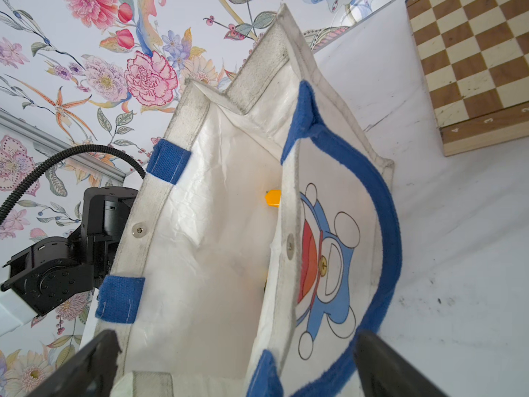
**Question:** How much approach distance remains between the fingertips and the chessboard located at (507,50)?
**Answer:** Estimated 239 millimeters.

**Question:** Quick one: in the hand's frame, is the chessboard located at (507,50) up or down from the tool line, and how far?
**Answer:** In the end effector's frame, the vertical correction needed to align with the chessboard located at (507,50) is 110 millimeters up.

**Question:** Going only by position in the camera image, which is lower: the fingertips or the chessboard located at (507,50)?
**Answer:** In the camera image, the fingertips appear lower than the chessboard located at (507,50).

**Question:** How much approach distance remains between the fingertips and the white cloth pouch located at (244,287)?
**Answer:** Estimated 185 millimeters.

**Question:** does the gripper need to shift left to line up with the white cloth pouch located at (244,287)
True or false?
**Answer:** false

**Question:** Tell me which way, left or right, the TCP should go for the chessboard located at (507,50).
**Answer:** Right, I think.

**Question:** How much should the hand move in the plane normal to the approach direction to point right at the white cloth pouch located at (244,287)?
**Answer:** The gripper should go 10 millimeters to the right and 148 millimeters down.

